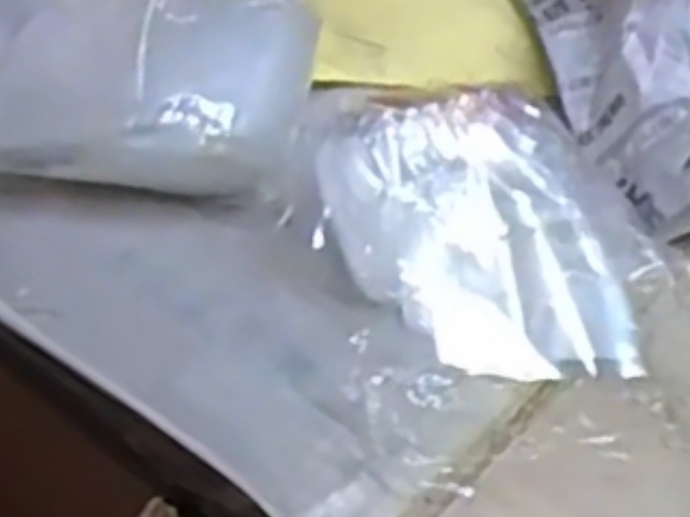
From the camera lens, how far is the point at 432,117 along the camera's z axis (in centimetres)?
78.2

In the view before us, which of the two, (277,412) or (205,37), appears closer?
(277,412)

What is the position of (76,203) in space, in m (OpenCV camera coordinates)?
(-0.146, -0.030, 0.722)

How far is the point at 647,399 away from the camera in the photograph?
0.646 meters

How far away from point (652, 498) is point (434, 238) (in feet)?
0.639

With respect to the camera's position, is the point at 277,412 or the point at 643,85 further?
the point at 643,85

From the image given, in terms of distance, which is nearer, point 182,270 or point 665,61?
point 182,270

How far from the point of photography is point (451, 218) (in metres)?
0.729

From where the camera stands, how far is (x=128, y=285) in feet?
2.267

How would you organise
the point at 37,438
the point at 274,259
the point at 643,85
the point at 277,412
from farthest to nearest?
the point at 37,438 > the point at 643,85 > the point at 274,259 > the point at 277,412

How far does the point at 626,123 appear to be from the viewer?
2.516ft

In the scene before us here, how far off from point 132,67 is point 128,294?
0.156 m

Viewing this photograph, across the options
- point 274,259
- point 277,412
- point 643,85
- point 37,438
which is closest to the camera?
point 277,412

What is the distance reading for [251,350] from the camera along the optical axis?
0.655 meters

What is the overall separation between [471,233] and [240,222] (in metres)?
0.129

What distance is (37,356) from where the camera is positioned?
672 millimetres

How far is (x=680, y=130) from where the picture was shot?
74.0 centimetres

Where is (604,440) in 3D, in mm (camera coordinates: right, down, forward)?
(129, 91, 628)

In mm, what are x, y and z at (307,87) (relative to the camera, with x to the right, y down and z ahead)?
(-23, -109, 818)

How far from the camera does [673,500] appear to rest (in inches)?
23.60

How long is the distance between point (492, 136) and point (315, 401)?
0.234m

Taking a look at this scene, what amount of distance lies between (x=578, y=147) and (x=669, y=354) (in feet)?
0.566

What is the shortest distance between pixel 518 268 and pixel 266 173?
0.153 metres
